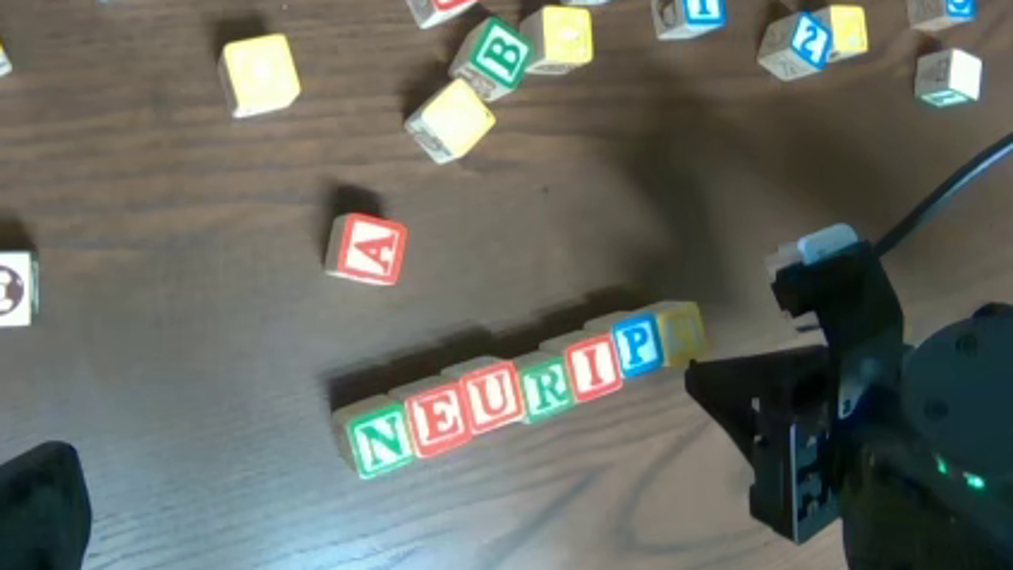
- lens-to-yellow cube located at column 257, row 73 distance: 36.5cm.
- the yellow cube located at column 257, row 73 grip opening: 3.2cm.
